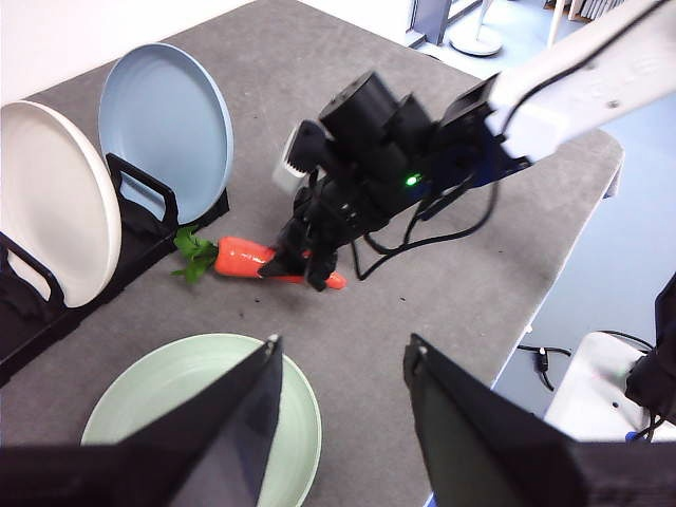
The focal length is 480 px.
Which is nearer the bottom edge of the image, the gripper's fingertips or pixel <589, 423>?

Pixel <589, 423> is nearer the bottom of the image than the gripper's fingertips.

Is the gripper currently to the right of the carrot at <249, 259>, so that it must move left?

Yes.

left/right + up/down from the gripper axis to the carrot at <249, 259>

It's 107 mm to the left and 121 mm down in the gripper's frame.

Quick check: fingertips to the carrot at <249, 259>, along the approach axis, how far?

Estimated 385 mm.

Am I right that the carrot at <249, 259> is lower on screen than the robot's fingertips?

No.

